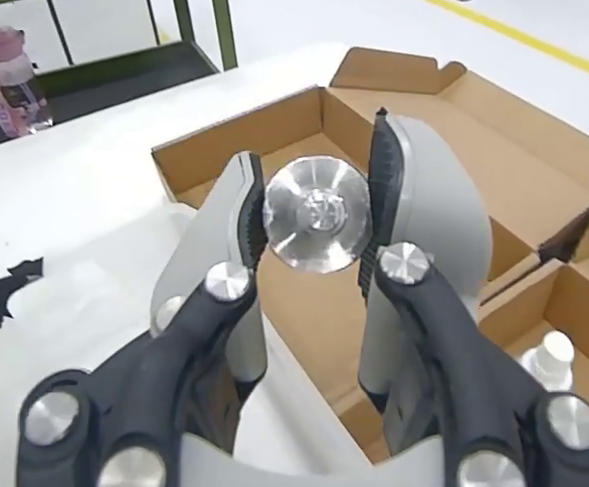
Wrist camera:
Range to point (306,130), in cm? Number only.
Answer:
57.5
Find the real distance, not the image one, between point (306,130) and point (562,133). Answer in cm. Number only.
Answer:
31.4
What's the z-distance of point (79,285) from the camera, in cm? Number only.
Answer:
39.0
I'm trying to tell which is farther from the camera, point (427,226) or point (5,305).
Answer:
point (5,305)
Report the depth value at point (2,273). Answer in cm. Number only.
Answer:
50.1
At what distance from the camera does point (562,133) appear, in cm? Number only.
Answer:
54.0
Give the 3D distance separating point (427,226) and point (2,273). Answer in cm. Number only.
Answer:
51.0
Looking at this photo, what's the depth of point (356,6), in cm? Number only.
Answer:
224.7
